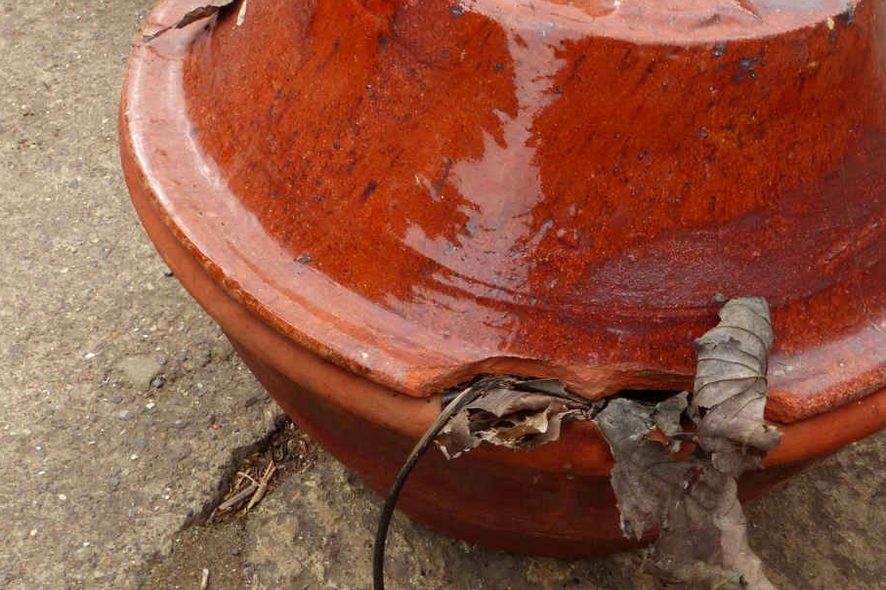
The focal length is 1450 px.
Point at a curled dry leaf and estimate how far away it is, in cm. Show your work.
Position in the image: (709, 467)
Endpoints: (691, 582), (728, 304)
Apparent size = √((728 - 691)² + (582 - 304)²) = 280 px
True size ≈ 12.0 cm
Distance from the camera = focal length · true size / apparent size = 1450 · 12.0 / 280 = 62.1 cm
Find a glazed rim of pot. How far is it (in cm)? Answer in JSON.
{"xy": [478, 345], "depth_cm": 63.9}
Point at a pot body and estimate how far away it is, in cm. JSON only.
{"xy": [501, 476], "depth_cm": 68.4}
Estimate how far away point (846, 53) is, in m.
0.677
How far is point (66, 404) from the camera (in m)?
0.944
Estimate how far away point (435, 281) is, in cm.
64.7
